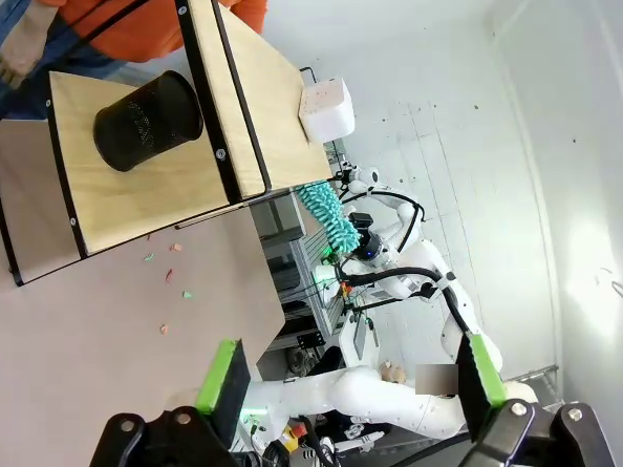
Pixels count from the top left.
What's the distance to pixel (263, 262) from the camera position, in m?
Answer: 1.130 m.
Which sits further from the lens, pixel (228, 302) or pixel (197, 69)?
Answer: Pixel (228, 302).
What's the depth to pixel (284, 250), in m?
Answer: 2.078 m.
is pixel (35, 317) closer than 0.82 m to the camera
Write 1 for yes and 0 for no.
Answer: 1
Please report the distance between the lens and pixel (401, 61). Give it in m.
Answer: 3.178 m.
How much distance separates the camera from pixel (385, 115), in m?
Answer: 3.338 m.
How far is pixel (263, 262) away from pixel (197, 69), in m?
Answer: 0.888 m.
